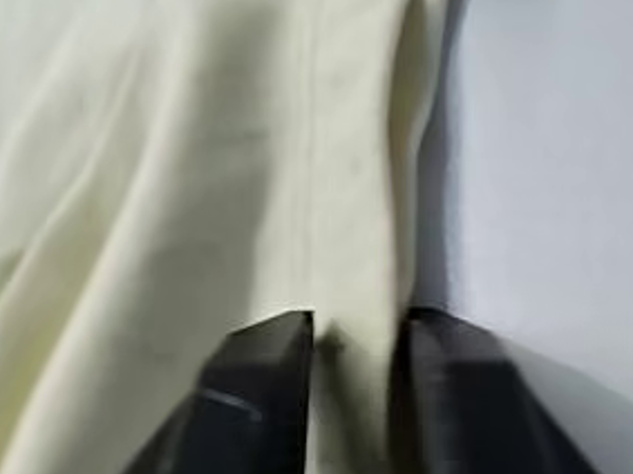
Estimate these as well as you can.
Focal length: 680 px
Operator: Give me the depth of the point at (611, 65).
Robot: Roughly 3.8 inches.
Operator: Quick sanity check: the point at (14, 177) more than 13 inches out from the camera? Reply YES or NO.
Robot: NO
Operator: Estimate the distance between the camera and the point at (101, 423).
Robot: Maybe 4.8 inches.
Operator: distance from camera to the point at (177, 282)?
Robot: The point at (177, 282) sits about 4.6 inches away.
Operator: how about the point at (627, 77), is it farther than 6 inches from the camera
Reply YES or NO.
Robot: NO
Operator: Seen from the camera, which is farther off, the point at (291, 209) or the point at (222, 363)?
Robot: The more distant is the point at (291, 209).
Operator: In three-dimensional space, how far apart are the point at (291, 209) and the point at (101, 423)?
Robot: Estimated: 2.0 inches.
